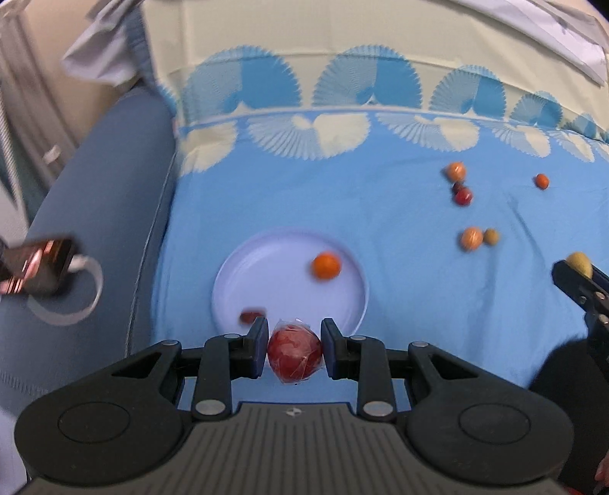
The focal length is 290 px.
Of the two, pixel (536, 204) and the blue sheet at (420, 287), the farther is pixel (536, 204).
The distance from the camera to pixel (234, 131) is 594 mm.
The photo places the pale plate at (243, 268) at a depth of 395 mm.
